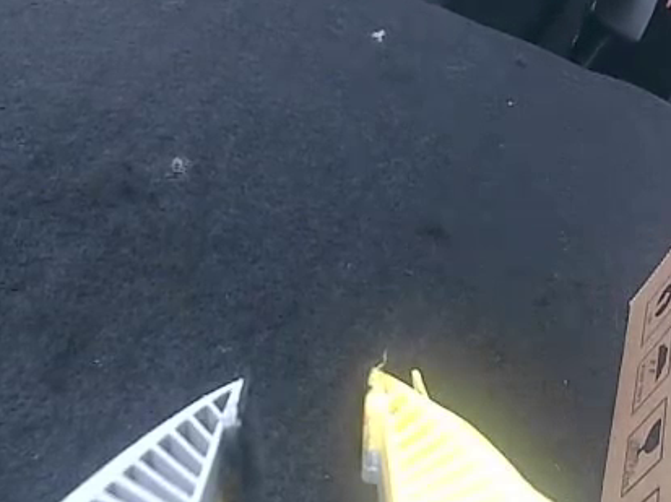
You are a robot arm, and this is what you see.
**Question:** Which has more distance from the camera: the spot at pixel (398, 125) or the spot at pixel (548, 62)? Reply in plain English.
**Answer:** Farther: the spot at pixel (548, 62)

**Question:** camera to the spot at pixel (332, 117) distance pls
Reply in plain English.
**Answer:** The spot at pixel (332, 117) sits about 351 mm away.

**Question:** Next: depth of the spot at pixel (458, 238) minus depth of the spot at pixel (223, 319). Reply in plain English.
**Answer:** by 57 mm

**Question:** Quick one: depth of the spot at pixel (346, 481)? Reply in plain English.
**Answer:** Maybe 223 mm.

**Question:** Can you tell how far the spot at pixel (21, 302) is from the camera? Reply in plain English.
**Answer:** Roughly 241 mm.

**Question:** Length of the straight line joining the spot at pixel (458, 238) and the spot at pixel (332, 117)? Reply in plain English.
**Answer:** That's roughly 89 mm.

